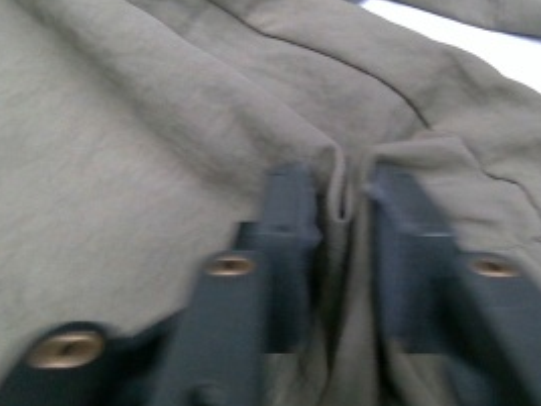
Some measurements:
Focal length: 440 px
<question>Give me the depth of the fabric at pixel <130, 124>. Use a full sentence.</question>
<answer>The camera is separated from the fabric at pixel <130, 124> by 12.7 centimeters.</answer>
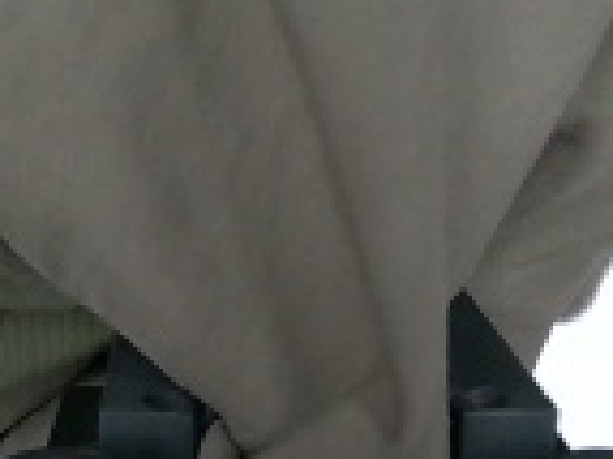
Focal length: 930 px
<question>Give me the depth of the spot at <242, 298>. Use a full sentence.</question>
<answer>The camera is separated from the spot at <242, 298> by 7.8 centimeters.</answer>
